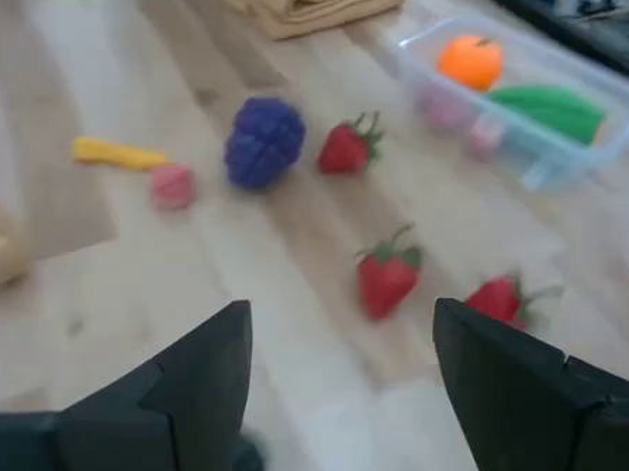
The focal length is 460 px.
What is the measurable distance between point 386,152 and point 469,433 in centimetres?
28.1

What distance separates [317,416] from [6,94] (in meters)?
0.327

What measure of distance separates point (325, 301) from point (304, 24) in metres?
0.301

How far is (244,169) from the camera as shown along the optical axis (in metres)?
0.289

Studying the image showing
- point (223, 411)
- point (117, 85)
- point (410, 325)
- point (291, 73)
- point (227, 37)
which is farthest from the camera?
point (227, 37)

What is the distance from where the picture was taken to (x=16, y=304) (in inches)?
9.15

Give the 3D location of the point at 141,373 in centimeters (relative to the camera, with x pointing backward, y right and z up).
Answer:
(-6.8, -2.6, -2.1)

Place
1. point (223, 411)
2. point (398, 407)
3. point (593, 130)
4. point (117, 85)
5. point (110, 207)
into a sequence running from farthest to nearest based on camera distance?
point (117, 85), point (593, 130), point (110, 207), point (398, 407), point (223, 411)

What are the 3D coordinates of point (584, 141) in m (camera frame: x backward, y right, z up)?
(-0.341, 0.198, 0.069)

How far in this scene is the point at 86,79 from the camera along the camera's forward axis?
363mm

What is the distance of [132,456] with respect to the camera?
47 mm

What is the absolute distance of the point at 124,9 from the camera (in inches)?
17.43

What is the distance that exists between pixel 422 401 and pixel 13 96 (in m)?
0.356

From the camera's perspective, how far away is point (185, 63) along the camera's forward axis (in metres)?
0.394

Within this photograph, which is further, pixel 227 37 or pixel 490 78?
pixel 227 37

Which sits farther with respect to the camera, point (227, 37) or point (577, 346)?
point (227, 37)

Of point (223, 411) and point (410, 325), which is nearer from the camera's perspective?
point (223, 411)

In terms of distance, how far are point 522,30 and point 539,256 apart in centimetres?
34.1

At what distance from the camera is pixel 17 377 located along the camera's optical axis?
0.209 metres

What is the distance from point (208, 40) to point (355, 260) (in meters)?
0.274

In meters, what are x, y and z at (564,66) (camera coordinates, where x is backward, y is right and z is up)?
(-0.375, 0.203, 0.137)

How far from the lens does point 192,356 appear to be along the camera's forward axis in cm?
7.4

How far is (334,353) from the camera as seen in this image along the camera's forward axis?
0.786 feet
